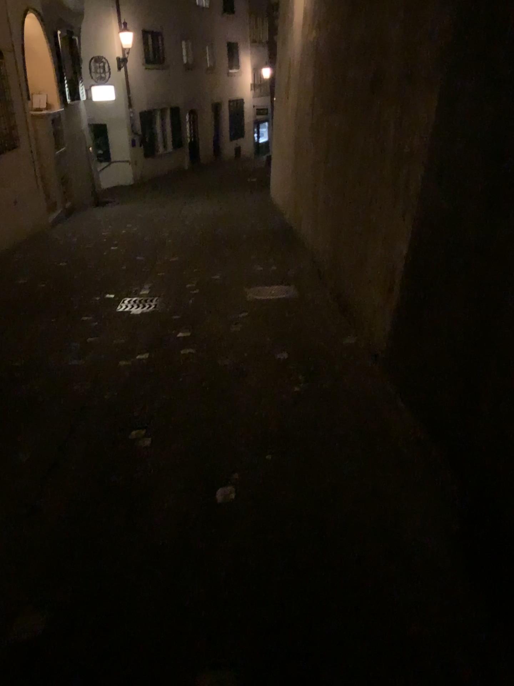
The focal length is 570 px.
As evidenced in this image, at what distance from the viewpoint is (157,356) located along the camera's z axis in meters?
3.93

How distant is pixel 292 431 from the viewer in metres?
2.80

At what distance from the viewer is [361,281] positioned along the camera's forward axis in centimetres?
394

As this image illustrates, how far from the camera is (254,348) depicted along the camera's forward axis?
3977 mm

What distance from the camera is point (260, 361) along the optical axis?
3725 mm

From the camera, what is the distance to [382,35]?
3279 millimetres

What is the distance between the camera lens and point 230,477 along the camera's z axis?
244 cm

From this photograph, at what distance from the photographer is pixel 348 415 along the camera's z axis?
292 centimetres

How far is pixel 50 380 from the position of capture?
11.8 feet

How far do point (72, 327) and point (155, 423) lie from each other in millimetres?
1962

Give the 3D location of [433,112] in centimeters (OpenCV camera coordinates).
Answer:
(74, -93, 236)

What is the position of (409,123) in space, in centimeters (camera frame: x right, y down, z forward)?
(76, -104, 279)

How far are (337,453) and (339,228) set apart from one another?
101 inches

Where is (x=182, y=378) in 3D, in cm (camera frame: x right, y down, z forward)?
(-46, 26, 355)
